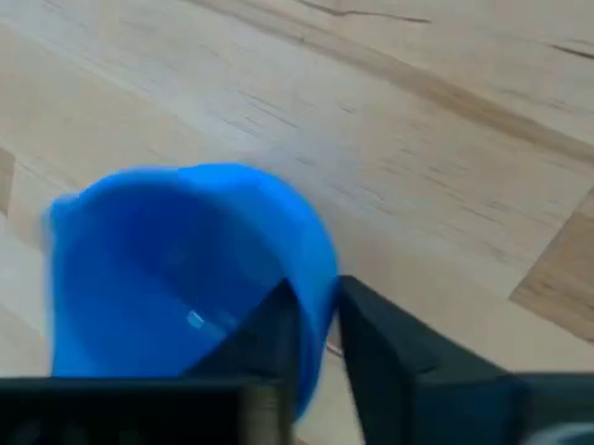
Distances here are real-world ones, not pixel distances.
straight-line distance point (159, 41) to point (140, 367):
4.1 in.
Euclidean distance point (437, 124) to point (72, 231):
4.2 in.
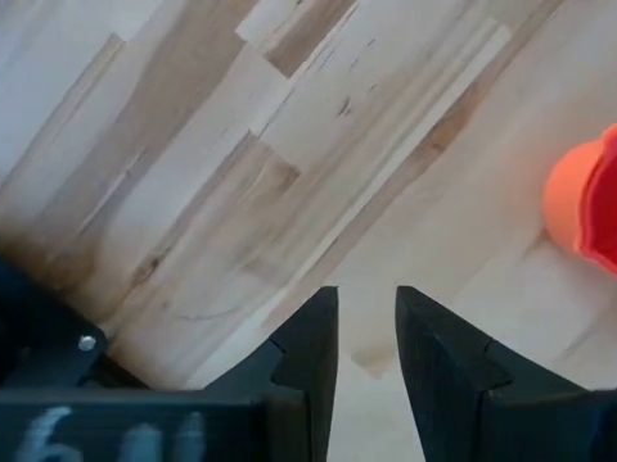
straight-line distance point (19, 293) to point (600, 62):
15.4 in.
Euclidean distance point (84, 302) to point (262, 168):
5.9 in.
